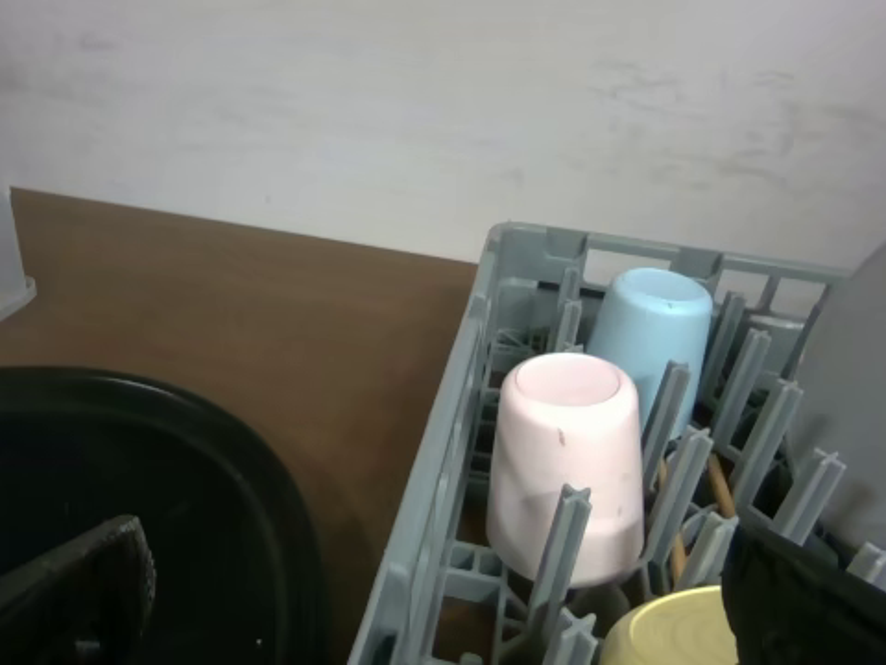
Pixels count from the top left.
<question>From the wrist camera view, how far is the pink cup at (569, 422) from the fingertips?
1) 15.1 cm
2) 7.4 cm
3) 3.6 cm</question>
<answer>1</answer>
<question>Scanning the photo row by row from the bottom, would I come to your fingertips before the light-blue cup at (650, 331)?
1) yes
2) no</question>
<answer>1</answer>
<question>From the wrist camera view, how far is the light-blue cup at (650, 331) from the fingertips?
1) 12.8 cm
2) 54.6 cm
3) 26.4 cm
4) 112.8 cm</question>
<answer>3</answer>
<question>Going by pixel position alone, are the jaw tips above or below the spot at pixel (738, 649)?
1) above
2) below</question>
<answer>1</answer>
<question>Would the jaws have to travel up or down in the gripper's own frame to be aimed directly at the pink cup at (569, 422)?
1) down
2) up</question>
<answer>1</answer>
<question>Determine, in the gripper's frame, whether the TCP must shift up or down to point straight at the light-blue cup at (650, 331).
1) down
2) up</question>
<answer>1</answer>
